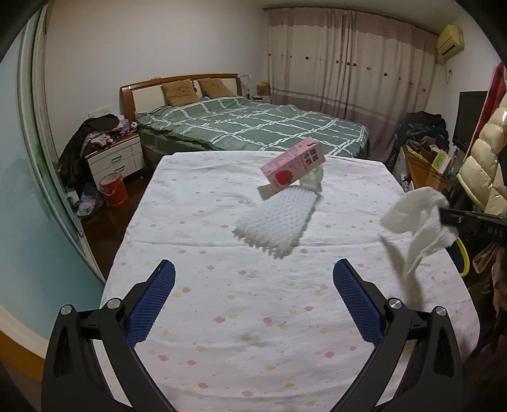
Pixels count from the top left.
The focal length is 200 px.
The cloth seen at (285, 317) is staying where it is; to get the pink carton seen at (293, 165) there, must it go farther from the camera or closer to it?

Closer.

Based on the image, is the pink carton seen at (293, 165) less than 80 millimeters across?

Yes.

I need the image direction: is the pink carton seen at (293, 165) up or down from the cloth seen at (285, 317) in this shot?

Up.

